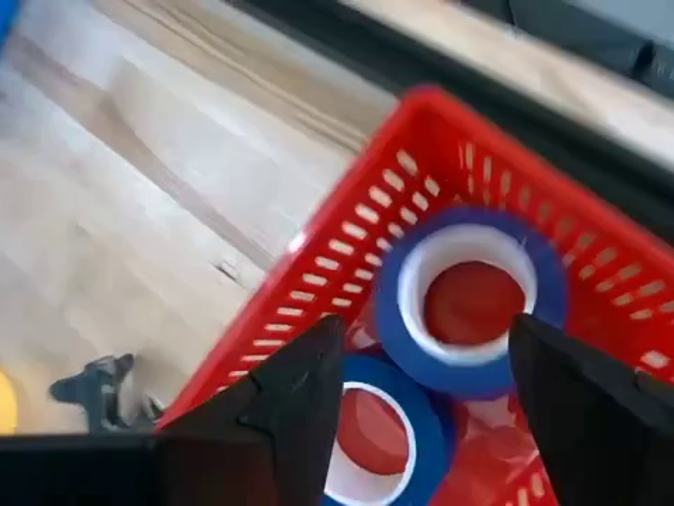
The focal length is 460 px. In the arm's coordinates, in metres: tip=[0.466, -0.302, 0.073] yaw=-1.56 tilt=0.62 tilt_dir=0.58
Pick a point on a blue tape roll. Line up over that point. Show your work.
Blue tape roll: at (464, 371)
Where the gripper would land: (477, 329)
Offset right in the picture ≈ 0.000 m
Offset up in the picture ≈ -0.013 m
Picture right, in the arm's axes = (cos(yaw), sin(yaw)) = (cos(-1.56), sin(-1.56)) = (0.011, -1.000)
Picture up, in the arm's axes = (-sin(yaw), cos(yaw)) = (1.000, 0.011)
Move = offset right × picture right + offset up × picture up = 0.000 × (0.011, -1.000) + (-0.013) × (1.000, 0.011) = (-0.013, 0.000) m
Goal = tip + move = (0.466, -0.302) + (-0.013, 0.000) = (0.453, -0.302) m
Distance to move = √((-0.013)² + 0.000²) = 0.013 m
Lined up before moving (within 0.02 m)? 0.013 < 0.02, so yes
